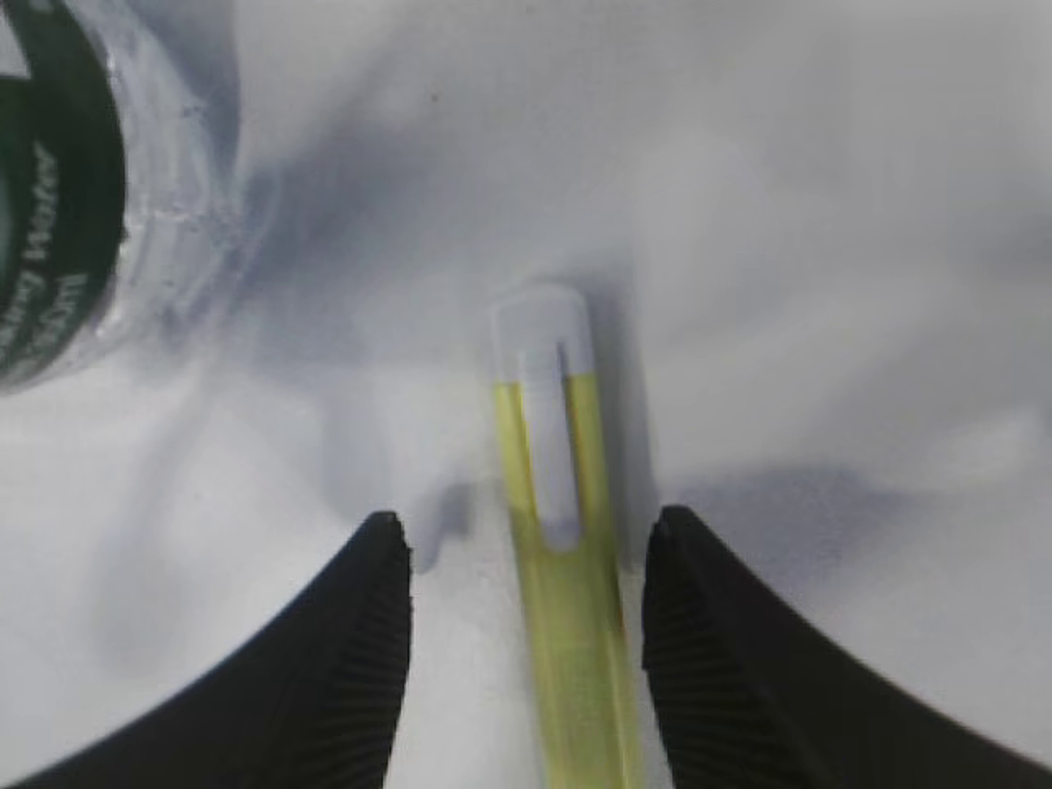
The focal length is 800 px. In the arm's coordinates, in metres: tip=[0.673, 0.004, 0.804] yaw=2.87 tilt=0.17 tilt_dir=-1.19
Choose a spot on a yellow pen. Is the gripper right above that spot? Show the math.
Yellow pen: pixel (559, 561)
Spot straight below the gripper: (521, 532)
Offset right in the image ~ 0.006 m
Offset up in the image ~ -0.003 m
Image right, in the arm's axes = (cos(yaw), sin(yaw)) = (cos(2.87), sin(2.87)) = (-0.963, 0.268)
Image up, in the arm's axes = (-sin(yaw), cos(yaw)) = (-0.268, -0.963)
Move = offset right * image right + offset up * image up = 0.006 * (-0.963, 0.268) + (-0.003) * (-0.268, -0.963) = (-0.005, 0.004) m
Target = tip + move = (0.673, 0.004) + (-0.005, 0.004) = (0.668, 0.008) m
Distance to move = sqrt((-0.005)**2 + 0.004**2) = 0.006 m
Lined up (within 0.02 m)? 0.006 < 0.02, so yes
